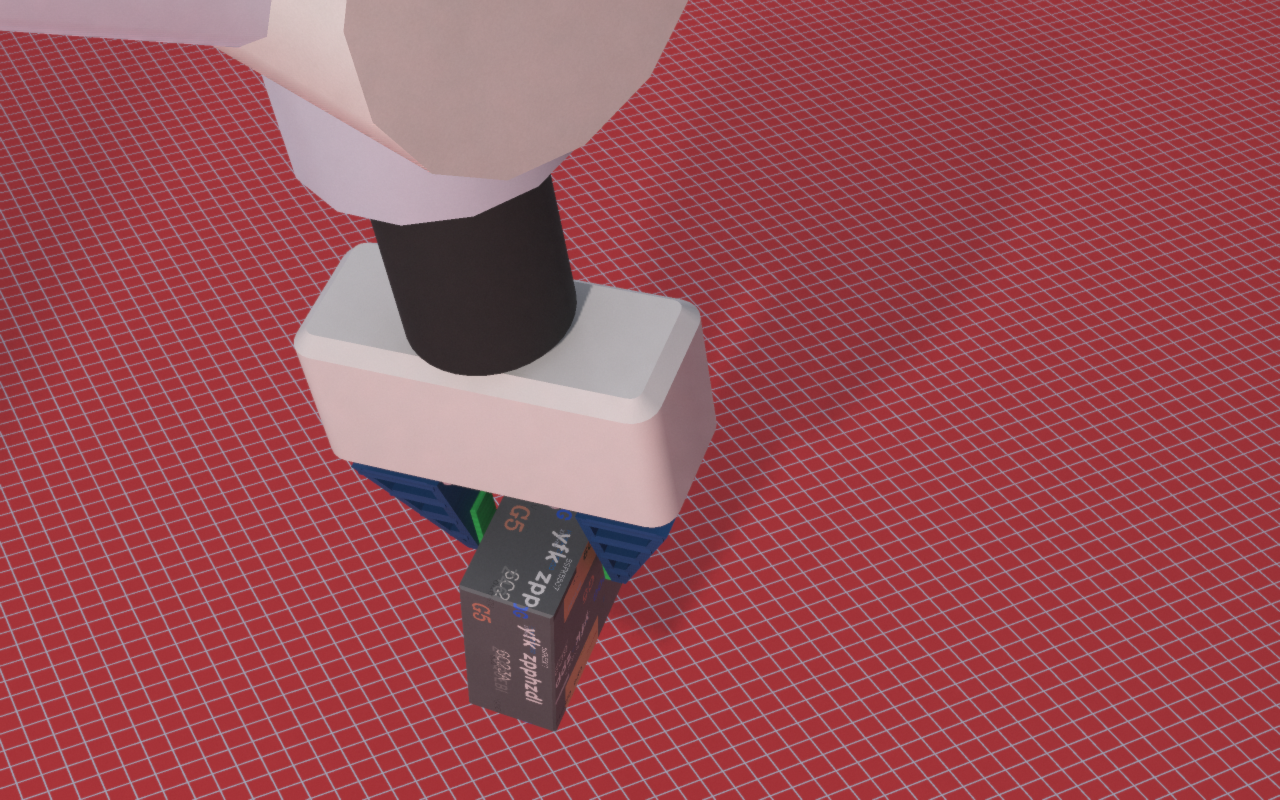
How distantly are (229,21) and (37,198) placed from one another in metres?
0.671

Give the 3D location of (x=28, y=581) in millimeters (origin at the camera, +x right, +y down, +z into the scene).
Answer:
(-238, 71, 840)

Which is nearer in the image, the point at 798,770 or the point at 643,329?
the point at 643,329

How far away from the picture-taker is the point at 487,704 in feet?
2.242

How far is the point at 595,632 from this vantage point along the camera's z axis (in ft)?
2.285

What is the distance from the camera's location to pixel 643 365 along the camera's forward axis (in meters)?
0.576

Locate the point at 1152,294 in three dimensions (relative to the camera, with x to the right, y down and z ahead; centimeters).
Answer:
(24.0, -4.9, 100.9)

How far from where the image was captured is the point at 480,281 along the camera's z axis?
1.803ft

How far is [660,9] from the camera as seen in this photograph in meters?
0.486

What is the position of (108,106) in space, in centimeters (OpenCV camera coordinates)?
(-28.5, -15.8, 115.7)

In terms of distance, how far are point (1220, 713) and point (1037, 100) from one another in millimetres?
472

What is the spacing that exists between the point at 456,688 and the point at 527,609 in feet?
0.563

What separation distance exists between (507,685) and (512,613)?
0.044 m

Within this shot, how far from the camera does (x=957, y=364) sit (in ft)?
3.155

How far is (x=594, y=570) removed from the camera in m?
0.666

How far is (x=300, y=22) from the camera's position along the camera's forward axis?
43.7 centimetres

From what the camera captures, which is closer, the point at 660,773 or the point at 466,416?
the point at 466,416

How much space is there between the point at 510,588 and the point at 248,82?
61.8cm

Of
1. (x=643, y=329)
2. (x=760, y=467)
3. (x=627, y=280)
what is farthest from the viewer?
(x=627, y=280)

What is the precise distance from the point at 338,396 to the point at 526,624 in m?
0.089

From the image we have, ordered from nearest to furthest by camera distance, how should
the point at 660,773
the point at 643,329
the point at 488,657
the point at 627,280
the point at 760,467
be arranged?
the point at 643,329, the point at 488,657, the point at 660,773, the point at 760,467, the point at 627,280

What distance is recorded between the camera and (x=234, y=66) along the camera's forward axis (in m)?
1.195
